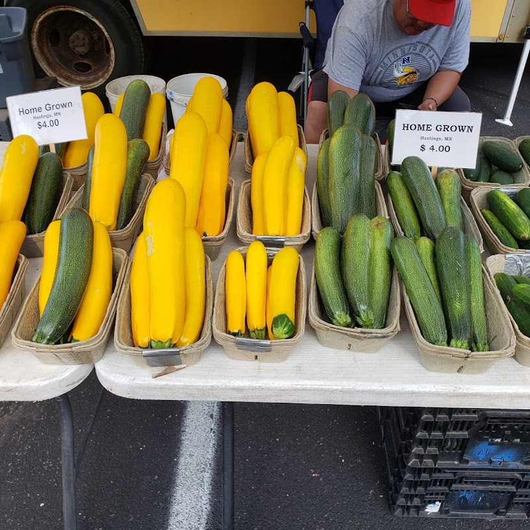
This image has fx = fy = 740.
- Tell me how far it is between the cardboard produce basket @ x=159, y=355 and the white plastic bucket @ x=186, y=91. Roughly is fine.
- 1.3 m
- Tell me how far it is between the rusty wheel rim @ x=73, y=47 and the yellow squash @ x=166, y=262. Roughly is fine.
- 2.2 m
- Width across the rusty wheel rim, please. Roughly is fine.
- 0.4 m
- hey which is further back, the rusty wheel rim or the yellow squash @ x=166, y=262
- The rusty wheel rim
